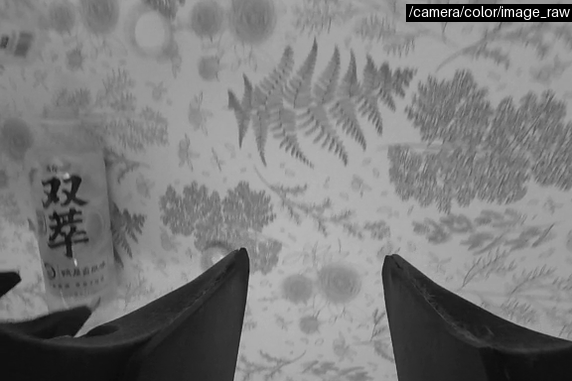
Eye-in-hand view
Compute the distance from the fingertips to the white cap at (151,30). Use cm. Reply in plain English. The separation between the fingertips and the white cap at (151,30) measures 29.5 centimetres.
